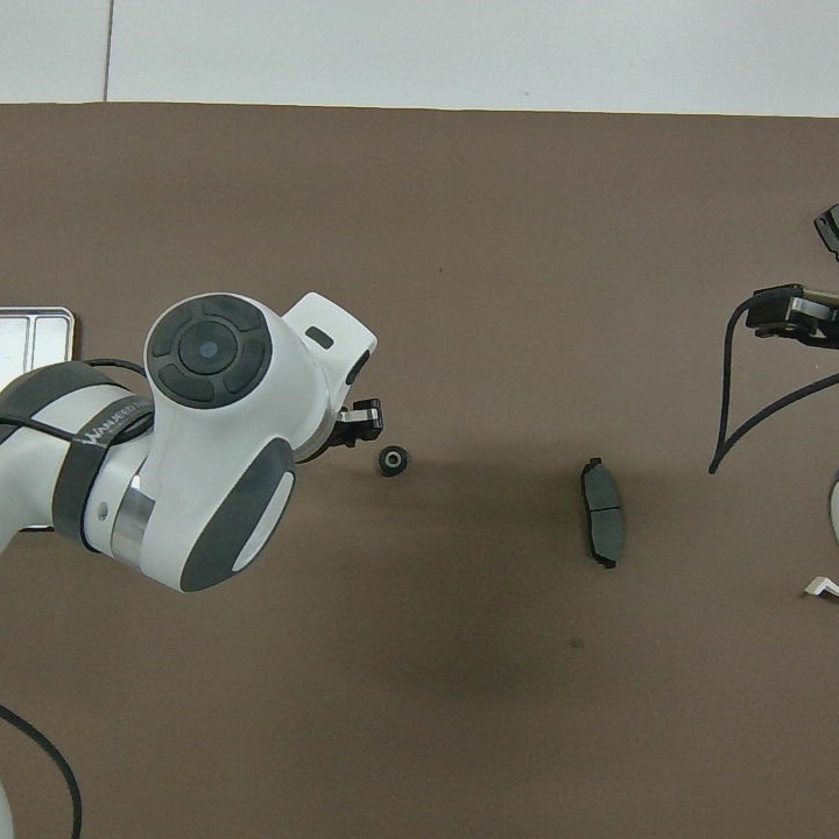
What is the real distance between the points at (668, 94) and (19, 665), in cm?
96.0
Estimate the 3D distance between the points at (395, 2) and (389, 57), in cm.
7.4
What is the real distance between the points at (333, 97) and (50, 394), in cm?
46.5
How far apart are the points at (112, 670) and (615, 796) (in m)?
0.541
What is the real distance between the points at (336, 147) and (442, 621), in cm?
55.0
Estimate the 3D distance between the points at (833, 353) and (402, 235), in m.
0.502
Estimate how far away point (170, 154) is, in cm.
92.3
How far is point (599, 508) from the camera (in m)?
0.855
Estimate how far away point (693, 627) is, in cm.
85.4
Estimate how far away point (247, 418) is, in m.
0.467
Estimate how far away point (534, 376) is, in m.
0.887
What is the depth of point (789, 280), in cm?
89.4
